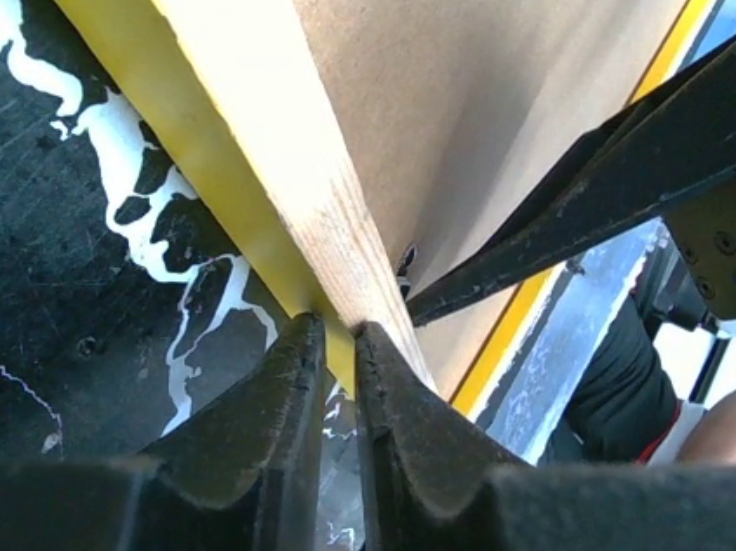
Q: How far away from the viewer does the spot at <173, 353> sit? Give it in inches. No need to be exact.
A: ~5 inches
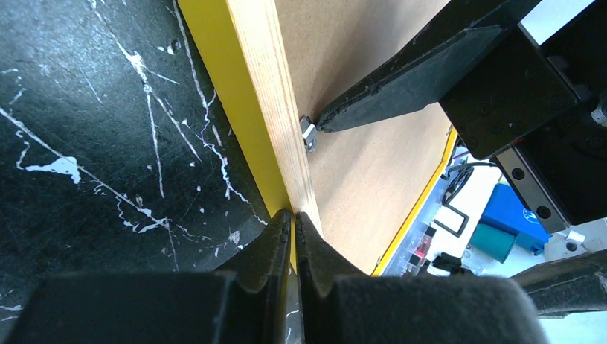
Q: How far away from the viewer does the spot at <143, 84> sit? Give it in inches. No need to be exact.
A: ~3 inches
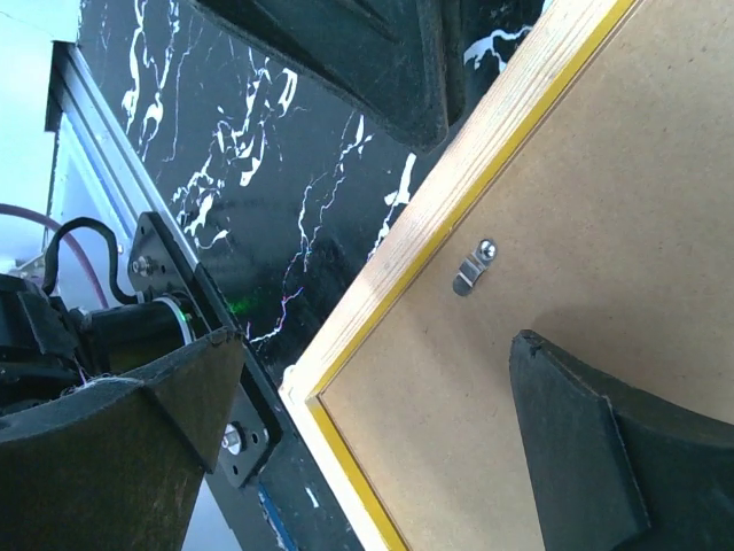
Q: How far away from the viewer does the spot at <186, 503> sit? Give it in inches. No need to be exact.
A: ~4 inches
